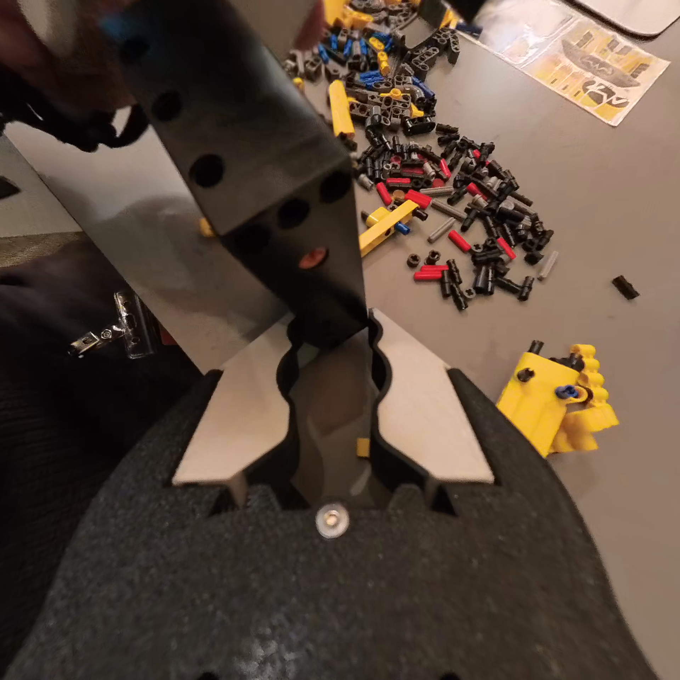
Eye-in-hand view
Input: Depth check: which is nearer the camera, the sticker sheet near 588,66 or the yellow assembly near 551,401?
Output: the yellow assembly
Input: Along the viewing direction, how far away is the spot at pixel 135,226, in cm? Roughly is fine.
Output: 17 centimetres
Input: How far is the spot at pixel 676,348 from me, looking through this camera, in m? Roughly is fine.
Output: 0.17 metres
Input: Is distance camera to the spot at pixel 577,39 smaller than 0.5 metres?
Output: yes
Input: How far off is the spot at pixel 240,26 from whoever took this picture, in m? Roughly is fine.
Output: 0.06 metres
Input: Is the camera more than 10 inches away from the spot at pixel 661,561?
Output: no
